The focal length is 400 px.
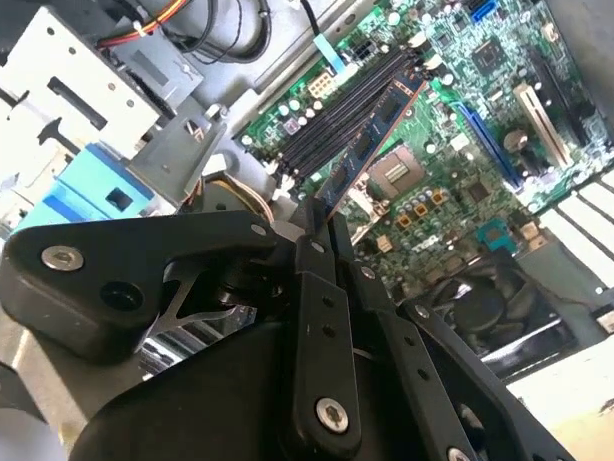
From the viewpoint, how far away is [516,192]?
371 millimetres

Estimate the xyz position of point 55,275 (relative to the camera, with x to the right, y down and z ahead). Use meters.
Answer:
(-0.042, 0.008, 0.065)

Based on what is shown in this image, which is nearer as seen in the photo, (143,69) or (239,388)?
(239,388)

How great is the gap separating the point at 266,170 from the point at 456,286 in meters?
0.20

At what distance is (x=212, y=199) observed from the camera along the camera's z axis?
1.258ft

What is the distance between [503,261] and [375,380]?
0.958ft

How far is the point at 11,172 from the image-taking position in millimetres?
202

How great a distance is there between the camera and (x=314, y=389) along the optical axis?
0.07 m

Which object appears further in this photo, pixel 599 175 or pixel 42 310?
pixel 599 175

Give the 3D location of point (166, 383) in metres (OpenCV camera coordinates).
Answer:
(-0.022, 0.024, 0.062)

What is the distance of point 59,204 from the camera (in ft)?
0.68

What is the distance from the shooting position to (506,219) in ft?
1.27

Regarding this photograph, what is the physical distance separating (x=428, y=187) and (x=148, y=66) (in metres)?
0.25

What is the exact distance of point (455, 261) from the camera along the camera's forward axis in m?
0.41

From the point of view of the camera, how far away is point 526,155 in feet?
1.16

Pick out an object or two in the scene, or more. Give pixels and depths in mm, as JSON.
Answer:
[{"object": "ram", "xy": [372, 144], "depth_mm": 142}]

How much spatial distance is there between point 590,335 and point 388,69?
239 millimetres

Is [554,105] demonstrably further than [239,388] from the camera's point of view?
Yes
